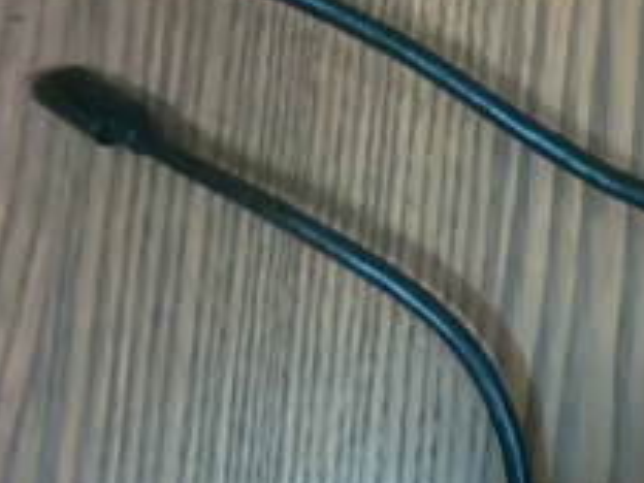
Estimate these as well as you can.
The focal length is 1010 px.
[request] Point (x=521, y=215) is less than 40 centimetres from camera, true? Answer yes or no.
[reply] Yes.
[request] Point (x=620, y=298) is less than 8.6 centimetres from camera, true? Answer yes or no.
[reply] No.
[request] Point (x=335, y=128) is less than 40 centimetres from camera, true? Answer yes or no.
[reply] Yes.
[request] Point (x=484, y=20) is less than 10 centimetres from camera, true? Answer yes or no.
[reply] No.
